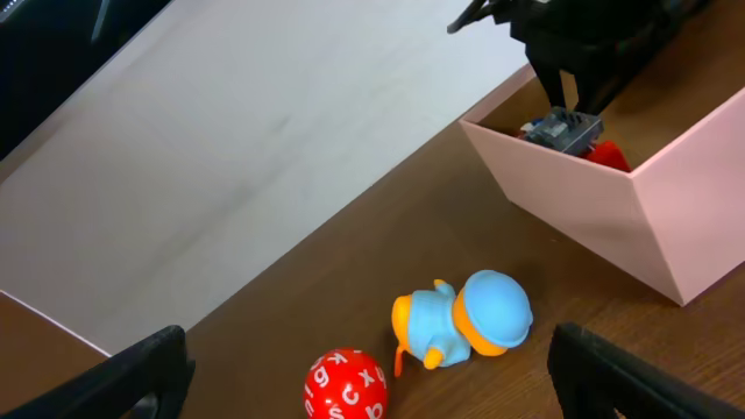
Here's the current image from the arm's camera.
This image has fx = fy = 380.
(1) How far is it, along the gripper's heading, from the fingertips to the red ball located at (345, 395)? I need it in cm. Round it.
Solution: 11 cm
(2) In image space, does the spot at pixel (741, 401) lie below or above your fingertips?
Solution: Below
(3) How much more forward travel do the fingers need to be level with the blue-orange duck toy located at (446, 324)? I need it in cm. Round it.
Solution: 14 cm
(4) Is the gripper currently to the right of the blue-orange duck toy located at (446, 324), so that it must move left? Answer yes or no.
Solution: No
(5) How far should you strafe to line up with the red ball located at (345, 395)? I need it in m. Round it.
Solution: Left: 0.02 m
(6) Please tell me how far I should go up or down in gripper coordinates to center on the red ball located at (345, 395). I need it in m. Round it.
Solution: Down: 0.16 m
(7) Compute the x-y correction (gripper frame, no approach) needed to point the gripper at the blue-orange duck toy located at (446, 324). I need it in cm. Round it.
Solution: Right: 5 cm and down: 12 cm
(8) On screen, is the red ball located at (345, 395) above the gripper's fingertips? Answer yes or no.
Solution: No
